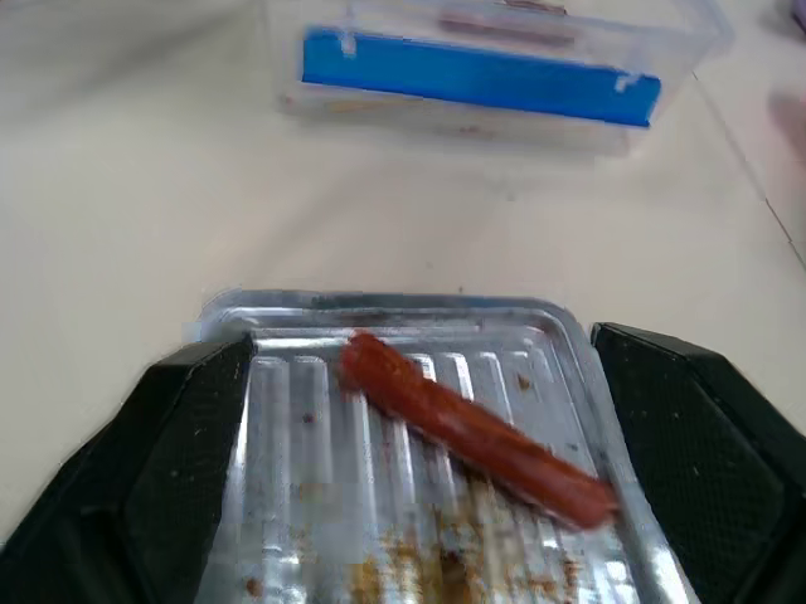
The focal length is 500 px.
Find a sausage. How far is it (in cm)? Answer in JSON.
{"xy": [485, 441], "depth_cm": 14.9}
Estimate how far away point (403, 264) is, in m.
0.201
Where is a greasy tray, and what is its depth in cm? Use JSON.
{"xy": [348, 510], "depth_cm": 14.2}
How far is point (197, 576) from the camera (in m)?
0.070
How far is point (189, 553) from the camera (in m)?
0.068
